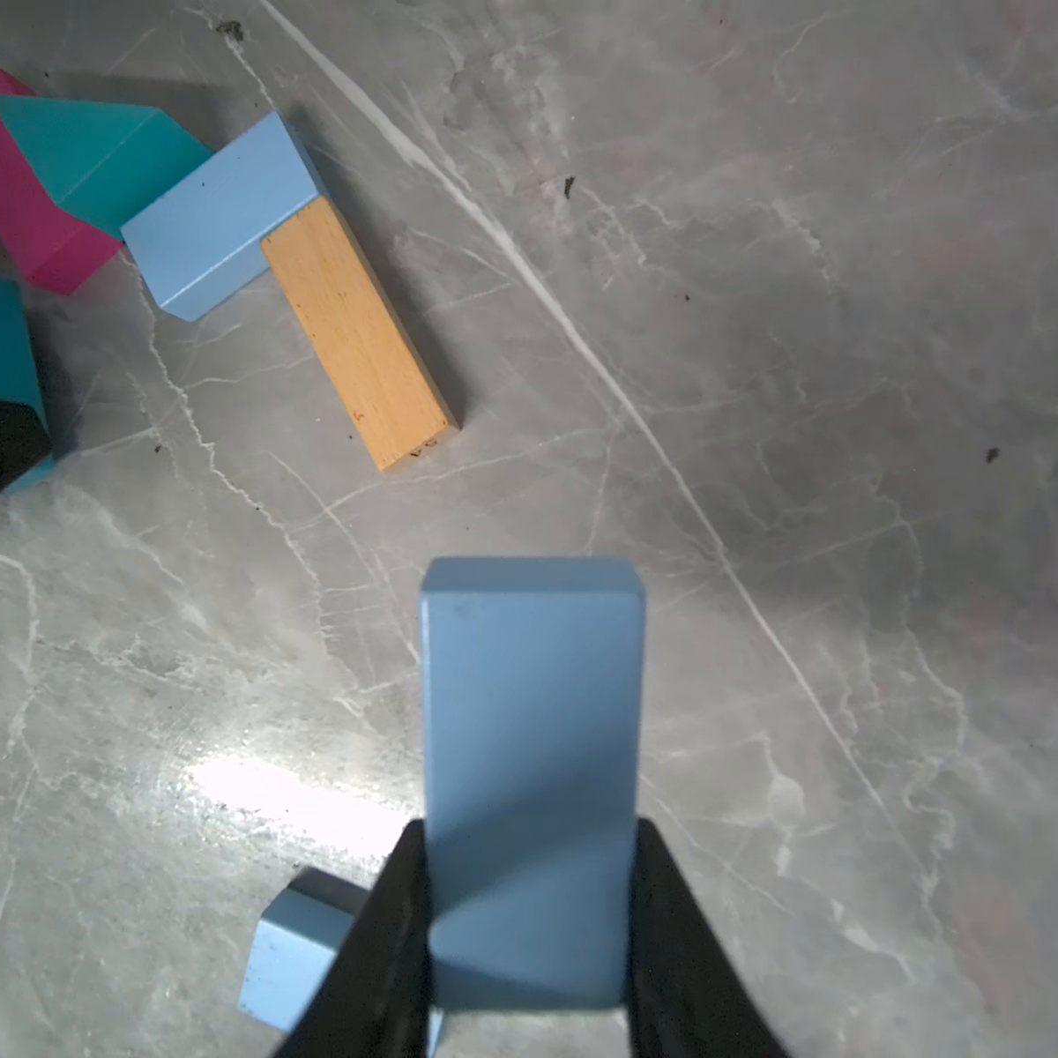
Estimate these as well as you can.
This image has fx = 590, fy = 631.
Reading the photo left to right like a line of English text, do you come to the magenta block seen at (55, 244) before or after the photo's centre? before
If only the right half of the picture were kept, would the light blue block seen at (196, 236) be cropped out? yes
